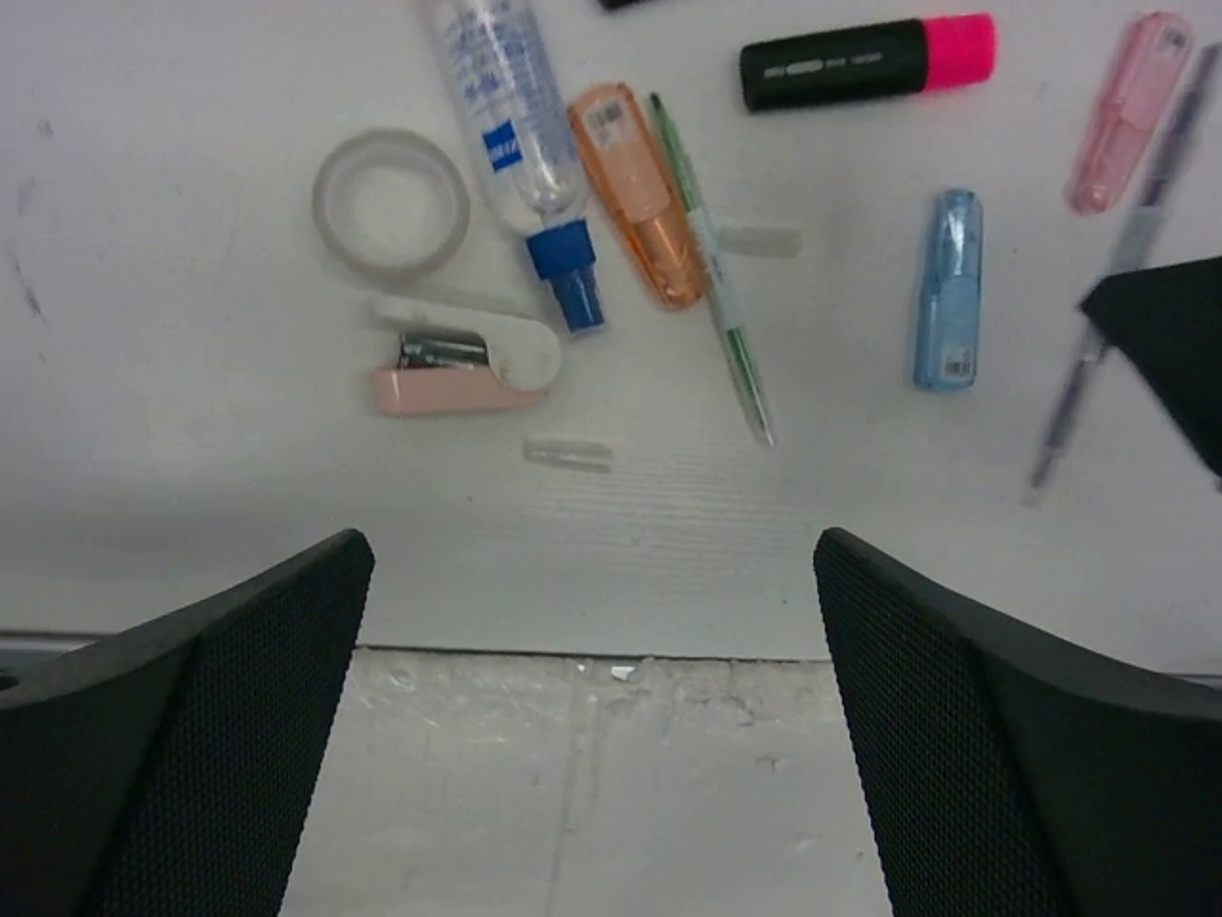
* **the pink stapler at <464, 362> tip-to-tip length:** 6cm
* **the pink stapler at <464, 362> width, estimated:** 4cm
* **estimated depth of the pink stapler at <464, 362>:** 26cm
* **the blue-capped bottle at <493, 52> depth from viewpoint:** 24cm
